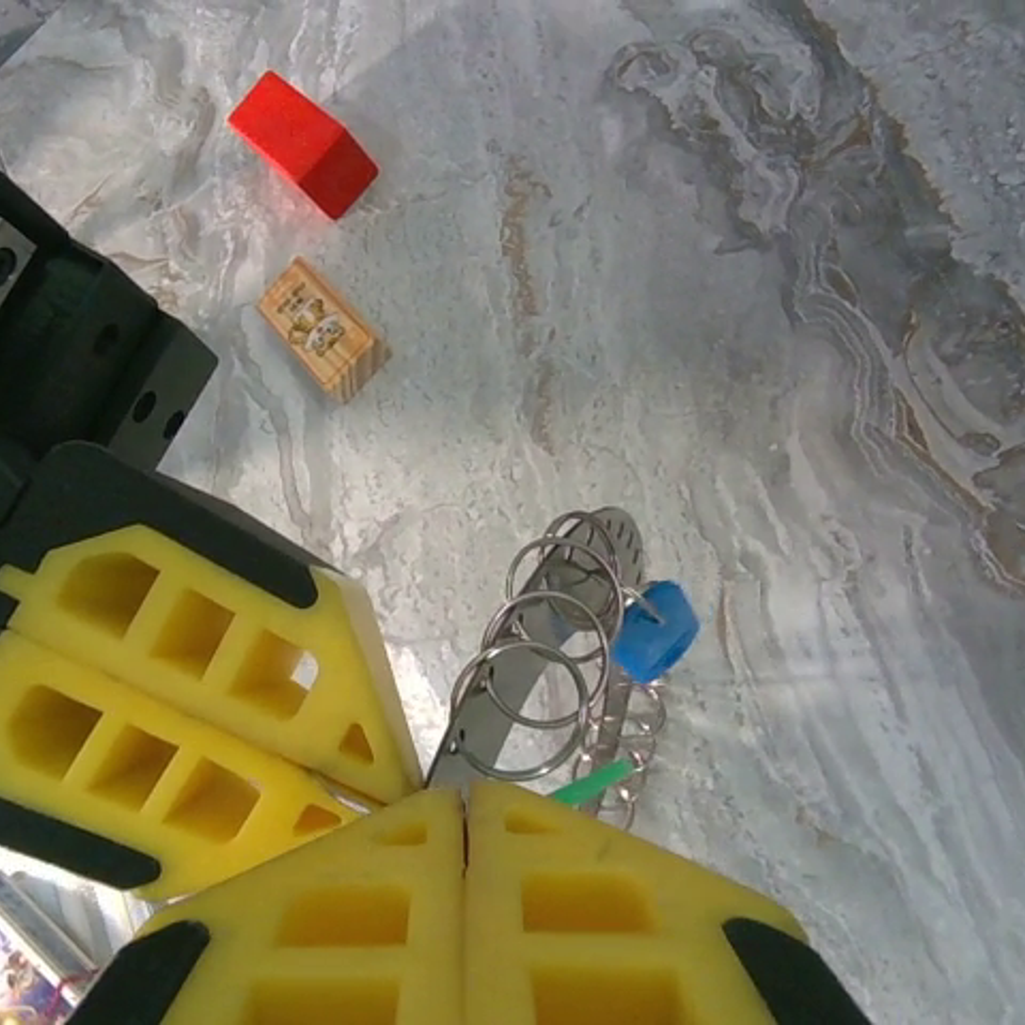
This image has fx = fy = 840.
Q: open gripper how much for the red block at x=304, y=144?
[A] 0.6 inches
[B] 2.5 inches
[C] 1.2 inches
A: [C] 1.2 inches
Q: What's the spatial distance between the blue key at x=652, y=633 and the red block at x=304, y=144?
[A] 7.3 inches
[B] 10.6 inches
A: [B] 10.6 inches
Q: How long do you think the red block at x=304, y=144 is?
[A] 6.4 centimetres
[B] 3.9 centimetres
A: [A] 6.4 centimetres
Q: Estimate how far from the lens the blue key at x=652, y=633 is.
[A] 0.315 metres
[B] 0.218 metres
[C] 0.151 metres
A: [C] 0.151 metres
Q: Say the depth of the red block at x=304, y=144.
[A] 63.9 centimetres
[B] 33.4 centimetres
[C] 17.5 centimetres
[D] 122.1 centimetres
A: [B] 33.4 centimetres
